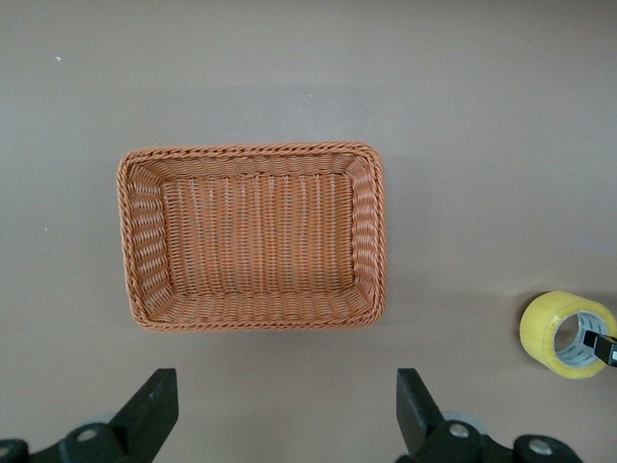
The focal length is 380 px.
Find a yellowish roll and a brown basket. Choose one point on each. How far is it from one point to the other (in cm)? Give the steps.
Yellowish roll: at (575, 362), depth ≈ 53.7 cm
Brown basket: at (247, 236), depth ≈ 55.1 cm
Gap across the image ≈ 51.0 cm
Depth gap = 55.1 − 53.7 = 1.4 cm
Total distance = √(gap across the image² + depth gap²) = √(51.0² + 1.4²) = 51.0 cm
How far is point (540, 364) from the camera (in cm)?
58.1
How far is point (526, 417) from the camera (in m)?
0.592
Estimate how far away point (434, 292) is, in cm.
56.4
